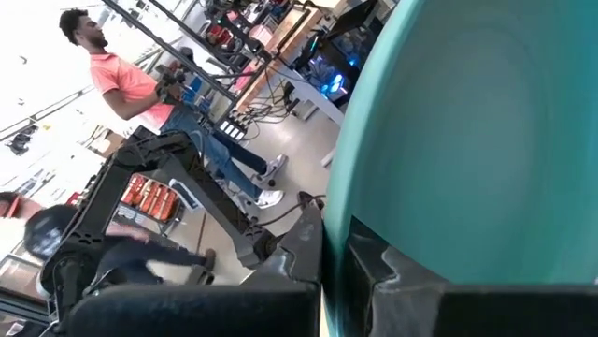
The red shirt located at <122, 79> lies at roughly 2.20 m from the camera.
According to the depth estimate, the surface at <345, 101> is 2.73 m from the camera.
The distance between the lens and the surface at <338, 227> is 0.09 m.
